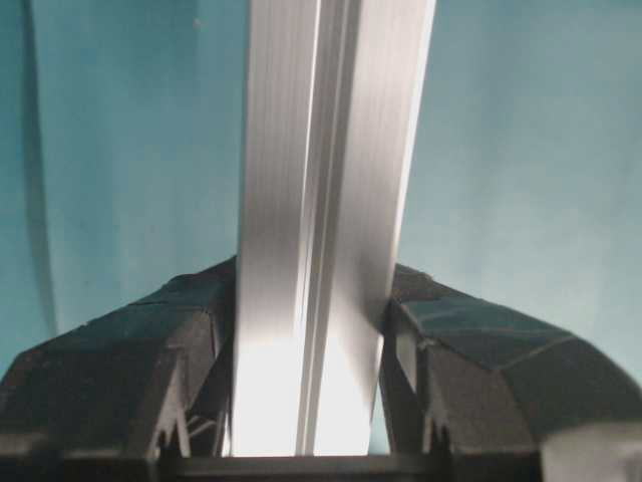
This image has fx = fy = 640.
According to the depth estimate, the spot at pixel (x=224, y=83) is 357 mm from the camera.
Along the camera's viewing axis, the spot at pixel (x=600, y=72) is 350 mm out.
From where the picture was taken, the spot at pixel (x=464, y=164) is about 372 mm away.
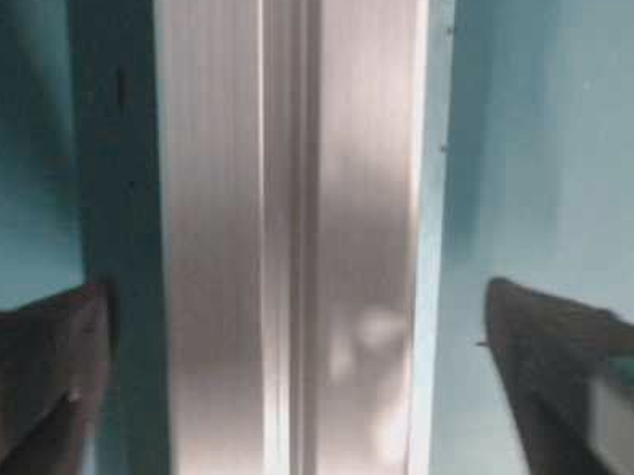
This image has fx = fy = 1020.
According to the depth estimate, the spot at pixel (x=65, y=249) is 187 mm from the camera.
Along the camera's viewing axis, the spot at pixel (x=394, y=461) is 133 mm out.
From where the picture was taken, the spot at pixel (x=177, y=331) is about 128 mm away.
